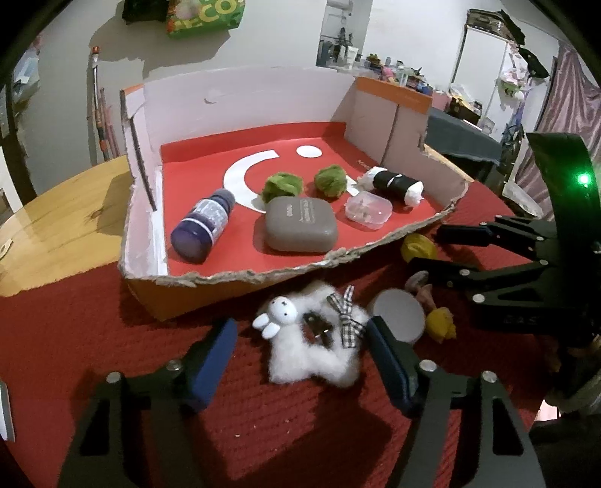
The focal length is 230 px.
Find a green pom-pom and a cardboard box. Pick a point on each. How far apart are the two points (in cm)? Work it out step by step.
Green pom-pom: pixel (280, 183), depth ≈ 17.3 cm
Cardboard box: pixel (203, 131), depth ≈ 22.4 cm
Difference in the image plane ≈ 13.6 cm
Depth difference = 22.4 - 17.3 = 5.1 cm
Total distance = sqrt(difference in the image plane^2 + depth difference^2) = sqrt(13.6^2 + 5.1^2) = 14.5 cm
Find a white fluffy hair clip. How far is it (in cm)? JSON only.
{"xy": [297, 360], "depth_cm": 10.5}
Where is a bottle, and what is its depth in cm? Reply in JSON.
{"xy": [195, 236], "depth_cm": 12.7}
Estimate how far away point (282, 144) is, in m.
0.281
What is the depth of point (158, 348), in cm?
10.8
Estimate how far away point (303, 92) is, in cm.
24.4
